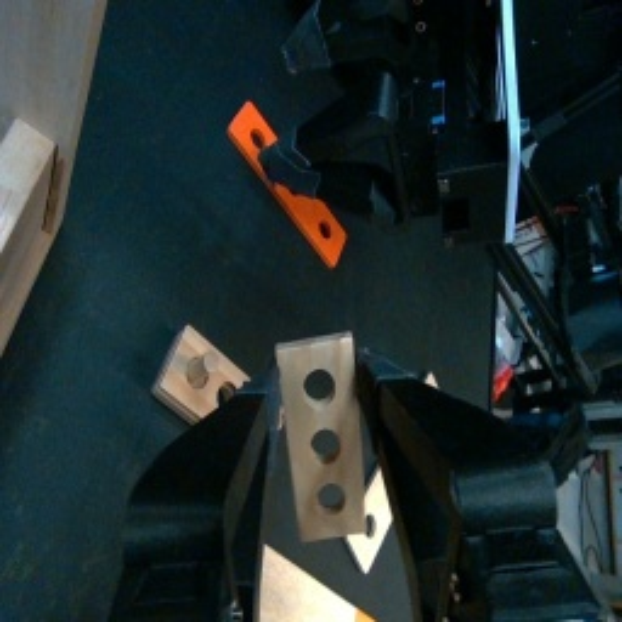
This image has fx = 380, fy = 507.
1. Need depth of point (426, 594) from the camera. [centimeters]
9.9 centimetres
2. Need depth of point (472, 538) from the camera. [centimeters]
7.2 centimetres
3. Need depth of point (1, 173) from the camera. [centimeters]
12.6 centimetres
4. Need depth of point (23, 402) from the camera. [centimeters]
18.4 centimetres
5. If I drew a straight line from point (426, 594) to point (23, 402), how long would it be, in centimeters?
19.2 centimetres
